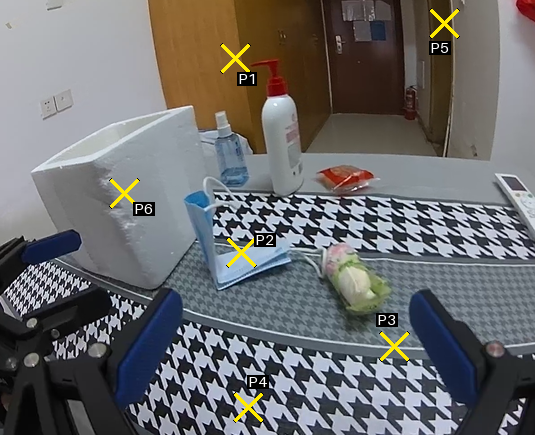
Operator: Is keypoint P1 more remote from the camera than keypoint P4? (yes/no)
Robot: yes
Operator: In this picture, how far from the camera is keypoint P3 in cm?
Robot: ~18.7 centimetres
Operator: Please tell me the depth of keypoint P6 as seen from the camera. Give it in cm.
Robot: ~23.6 centimetres
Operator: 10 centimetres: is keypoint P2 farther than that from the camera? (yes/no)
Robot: yes
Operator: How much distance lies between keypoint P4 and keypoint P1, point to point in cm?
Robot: ~148.9 centimetres
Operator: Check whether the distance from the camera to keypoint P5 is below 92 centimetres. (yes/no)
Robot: no
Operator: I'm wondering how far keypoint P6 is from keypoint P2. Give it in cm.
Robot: ~13.9 centimetres
